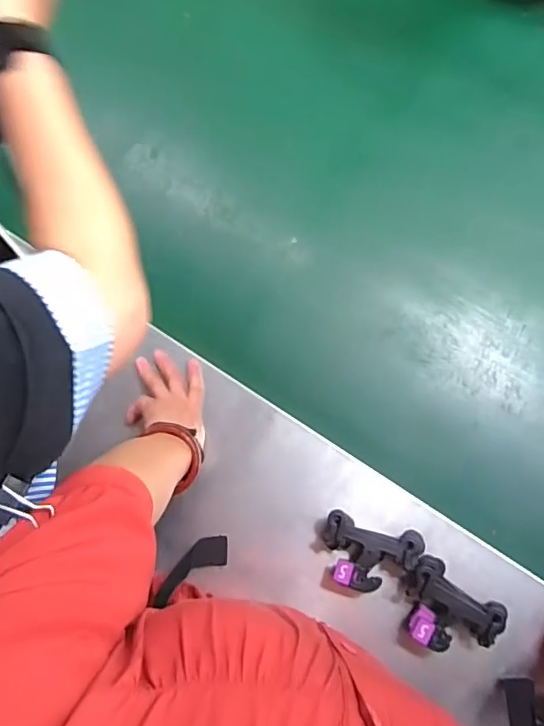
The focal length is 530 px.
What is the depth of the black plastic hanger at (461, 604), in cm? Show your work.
Edge pixels: (408, 580), (494, 643)
Actual size ≈ 11.7 cm
Apparent size = sqrt((494 - 408)^2 + (643 - 580)^2) = 107 px
Distance from the camera = focal length * actual size / apparent size = 530 * 11.7 / 107 = 58.0 cm
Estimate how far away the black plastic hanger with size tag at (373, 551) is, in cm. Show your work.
Edge pixels: (320, 534), (417, 562)
Actual size ≈ 11.4 cm
Apparent size = sqrt((417 - 320)^2 + (562 - 534)^2) = 101 px
Distance from the camera = focal length * actual size / apparent size = 530 * 11.4 / 101 = 59.8 cm
